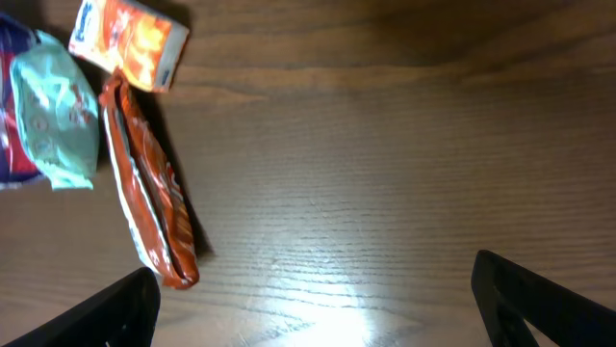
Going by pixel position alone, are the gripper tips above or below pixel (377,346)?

above

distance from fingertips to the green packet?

9.8 inches

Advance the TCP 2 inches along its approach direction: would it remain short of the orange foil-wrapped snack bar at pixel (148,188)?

yes

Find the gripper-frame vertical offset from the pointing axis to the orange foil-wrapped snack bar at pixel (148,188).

1.5 inches down

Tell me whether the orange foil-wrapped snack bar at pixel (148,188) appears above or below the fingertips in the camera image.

above

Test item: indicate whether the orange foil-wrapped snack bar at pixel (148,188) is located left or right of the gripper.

left

